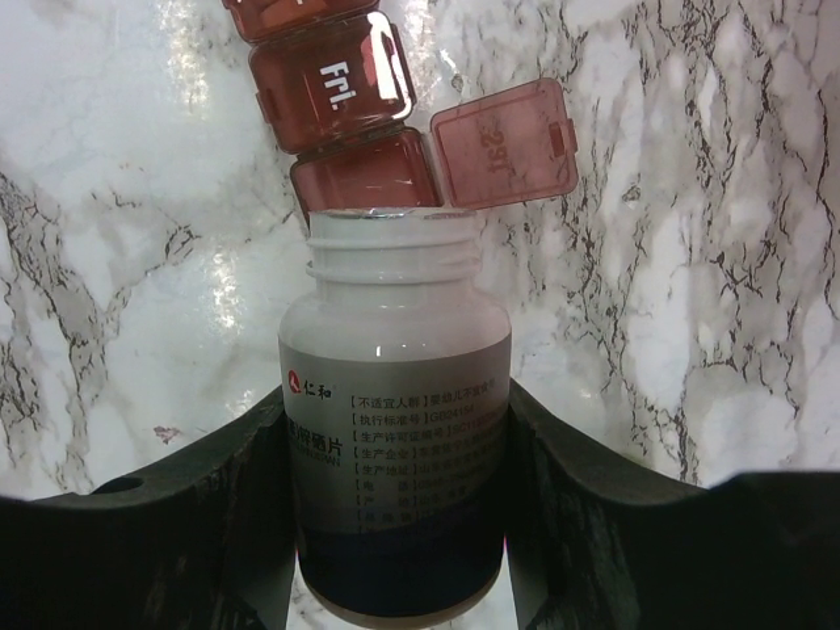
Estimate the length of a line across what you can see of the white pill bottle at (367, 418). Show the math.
Actual size ≈ 4.5 cm
Edge pixels: (288, 418), (505, 418)
Size in the image = 505 - 288 = 217 px
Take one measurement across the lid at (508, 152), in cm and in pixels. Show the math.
Actual size ≈ 2.7 cm
Edge pixels: (493, 95), (521, 201)
Size in the image = sqrt((521 - 493)^2 + (201 - 95)^2) = 110 px
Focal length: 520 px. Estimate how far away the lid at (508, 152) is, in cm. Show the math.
Depth = focal length * actual size / size in the image = 520 * 2.7 / 110 = 12.8 cm
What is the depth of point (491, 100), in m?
0.129
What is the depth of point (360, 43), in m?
0.133
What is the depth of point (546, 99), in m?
0.121
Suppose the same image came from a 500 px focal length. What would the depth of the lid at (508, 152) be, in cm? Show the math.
Depth = focal length * actual size / size in the image = 500 * 2.7 / 110 = 12.3 cm
